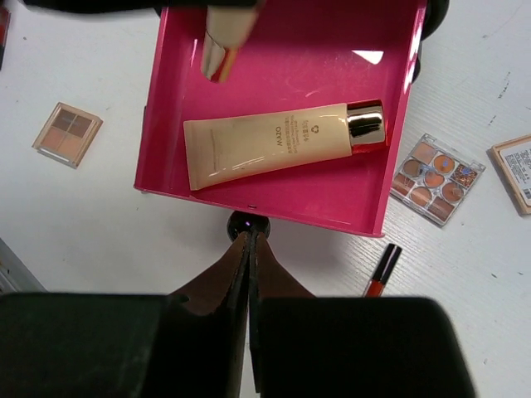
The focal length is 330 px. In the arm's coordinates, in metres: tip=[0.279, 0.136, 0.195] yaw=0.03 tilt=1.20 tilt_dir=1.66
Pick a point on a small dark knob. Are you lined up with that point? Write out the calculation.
Small dark knob: pixel (250, 222)
Going straight down, the gripper lands at: (288, 275)
Error right in the image ≈ -0.015 m
Error up in the image ≈ 0.024 m
Image right, in the arm's axes = (cos(yaw), sin(yaw)) = (cos(0.03), sin(0.03)) = (1.000, 0.030)
Image up, in the arm's axes = (-sin(yaw), cos(yaw)) = (-0.030, 1.000)
Move = error right * image right + error up * image up = -0.015 * (1.000, 0.030) + 0.024 * (-0.030, 1.000) = (-0.016, 0.024) m
Goal = tip + move = (0.279, 0.136) + (-0.016, 0.024) = (0.263, 0.160) m
Length of the move = sqrt((-0.016)^2 + 0.024^2) = 0.029 m
Lined up (within 0.02 m)? 0.029 >= 0.02, so no
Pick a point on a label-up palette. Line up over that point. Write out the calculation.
Label-up palette: pixel (514, 170)
Going straight down, the gripper lands at: (288, 275)
Error right in the image ≈ 0.215 m
Error up in the image ≈ 0.093 m
Image right, in the arm's axes = (cos(yaw), sin(yaw)) = (cos(0.03), sin(0.03)) = (1.000, 0.030)
Image up, in the arm's axes = (-sin(yaw), cos(yaw)) = (-0.030, 1.000)
Move = error right * image right + error up * image up = 0.215 * (1.000, 0.030) + 0.093 * (-0.030, 1.000) = (0.212, 0.099) m
Goal = tip + move = (0.279, 0.136) + (0.212, 0.099) = (0.491, 0.235) m
Length of the move = sqrt(0.212^2 + 0.099^2) = 0.234 m
Lined up before moving (within 0.02 m)? 0.234 >= 0.02, so no
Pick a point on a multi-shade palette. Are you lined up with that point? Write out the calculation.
Multi-shade palette: pixel (436, 180)
Going straight down, the gripper lands at: (288, 275)
Error right in the image ≈ 0.148 m
Error up in the image ≈ 0.089 m
Image right, in the arm's axes = (cos(yaw), sin(yaw)) = (cos(0.03), sin(0.03)) = (1.000, 0.030)
Image up, in the arm's axes = (-sin(yaw), cos(yaw)) = (-0.030, 1.000)
Move = error right * image right + error up * image up = 0.148 * (1.000, 0.030) + 0.089 * (-0.030, 1.000) = (0.145, 0.093) m
Goal = tip + move = (0.279, 0.136) + (0.145, 0.093) = (0.424, 0.229) m
Length of the move = sqrt(0.145^2 + 0.093^2) = 0.172 m
Lined up (within 0.02 m)? 0.172 >= 0.02, so no
